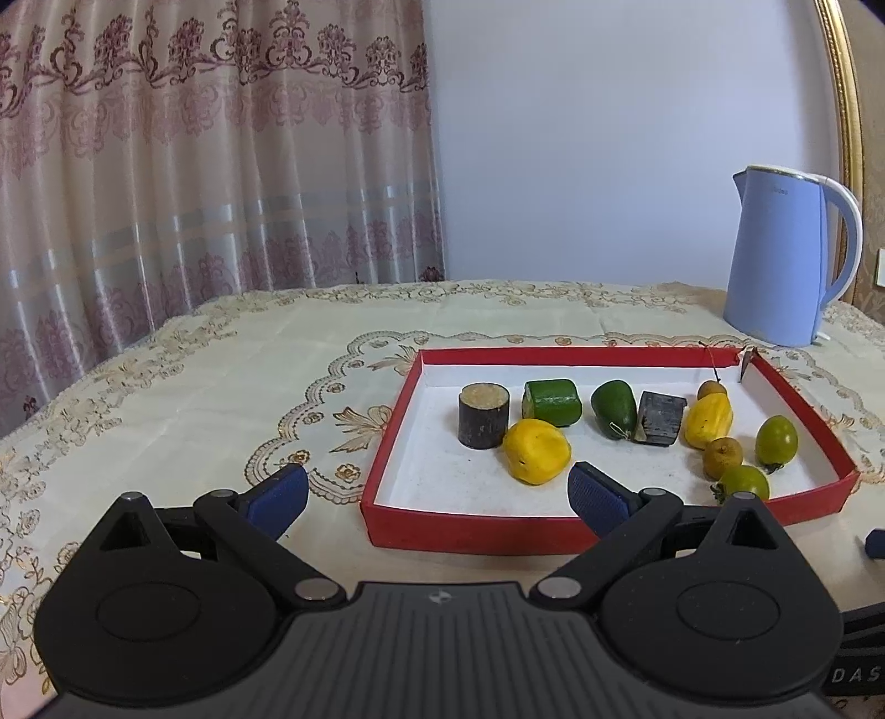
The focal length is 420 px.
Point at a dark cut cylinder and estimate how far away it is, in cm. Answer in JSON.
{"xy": [483, 415], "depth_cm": 26.8}
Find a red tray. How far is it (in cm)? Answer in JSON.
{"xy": [469, 534], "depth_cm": 19.2}
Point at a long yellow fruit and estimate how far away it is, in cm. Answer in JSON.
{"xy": [707, 421], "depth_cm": 25.3}
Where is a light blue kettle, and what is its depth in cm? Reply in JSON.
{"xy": [785, 255], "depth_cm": 37.8}
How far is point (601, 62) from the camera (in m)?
0.93
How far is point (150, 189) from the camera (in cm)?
67.0
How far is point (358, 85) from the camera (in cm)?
103.8
